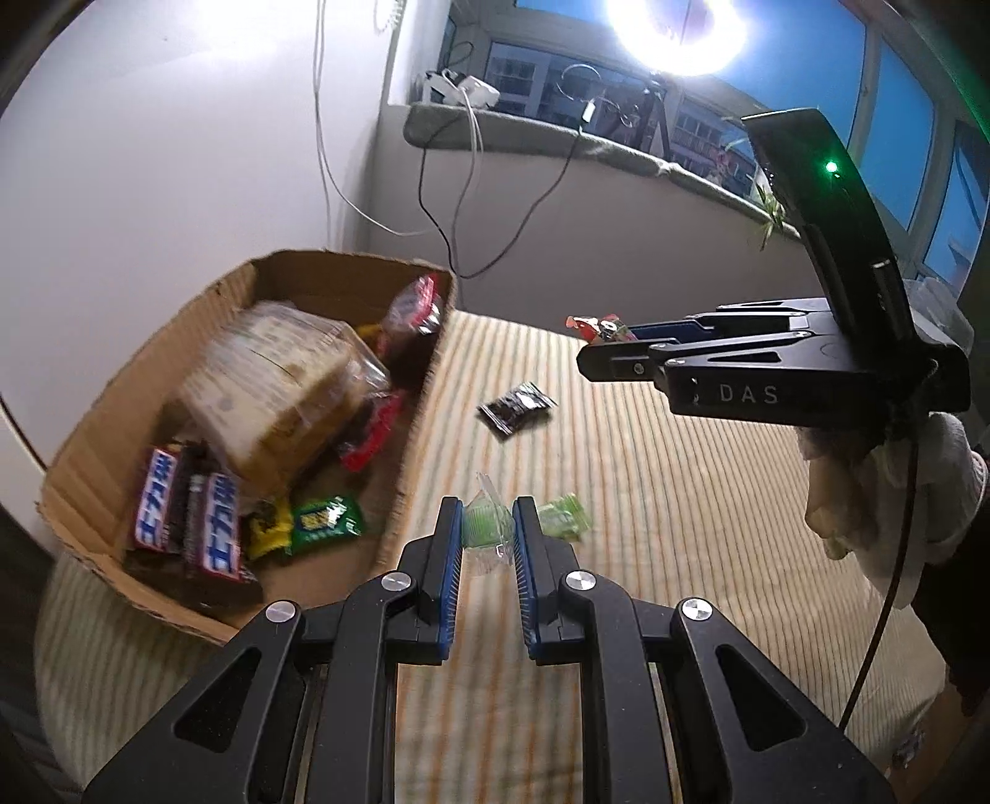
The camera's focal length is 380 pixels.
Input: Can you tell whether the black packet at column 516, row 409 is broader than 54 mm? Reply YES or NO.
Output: NO.
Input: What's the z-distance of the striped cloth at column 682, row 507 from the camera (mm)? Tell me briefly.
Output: Looks like 224 mm.
